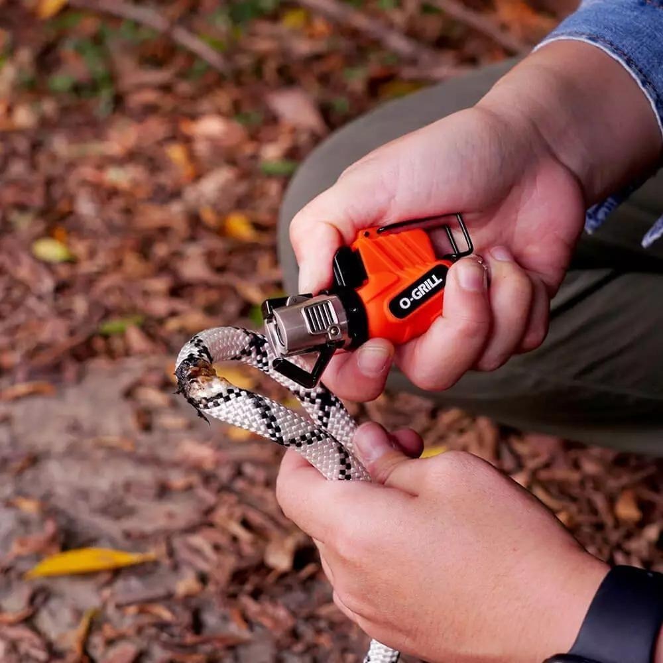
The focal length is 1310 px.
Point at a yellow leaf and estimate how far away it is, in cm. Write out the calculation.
Pixel: (87, 561)
Endpoints: (25, 574), (154, 554)
Size in pixels = √((154 − 25)² + (574 − 554)²) = 131 px
True size ≈ 6.1 cm
Distance from the camera = focal length × true size / size in pixels = 1310 × 6.1 / 131 = 61.0 cm
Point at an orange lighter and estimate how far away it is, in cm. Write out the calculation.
Pixel: (365, 298)
Endpoints: (274, 361), (467, 232)
Size in pixels = √((467 − 274)² + (361 − 232)²) = 232 px
True size ≈ 8.5 cm
Distance from the camera = focal length × true size / size in pixels = 1310 × 8.5 / 232 = 48.0 cm
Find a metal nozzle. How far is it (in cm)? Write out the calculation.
Pixel: (305, 333)
Endpoints: (294, 380), (315, 296)
Size in pixels = √((315 − 294)² + (380 − 296)²) = 87 px
True size ≈ 3.1 cm
Distance from the camera = focal length × true size / size in pixels = 1310 × 3.1 / 87 = 46.7 cm
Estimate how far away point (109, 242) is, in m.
0.861
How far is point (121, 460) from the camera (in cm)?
67.8
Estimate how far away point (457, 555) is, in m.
0.435
